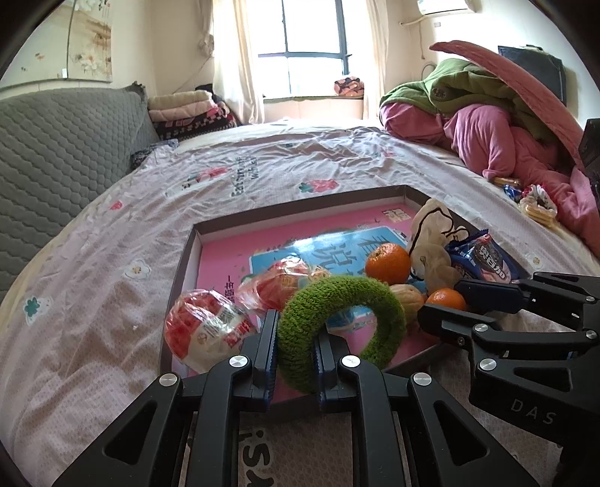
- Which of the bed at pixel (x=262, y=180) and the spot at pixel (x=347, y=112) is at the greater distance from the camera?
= spot at pixel (x=347, y=112)
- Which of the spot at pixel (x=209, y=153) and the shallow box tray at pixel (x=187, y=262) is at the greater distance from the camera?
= spot at pixel (x=209, y=153)
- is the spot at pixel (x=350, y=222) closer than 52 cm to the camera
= Yes.
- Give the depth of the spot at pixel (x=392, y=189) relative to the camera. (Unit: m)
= 0.305
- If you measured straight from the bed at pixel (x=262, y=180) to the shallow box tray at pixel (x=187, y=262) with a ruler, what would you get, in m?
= 0.270
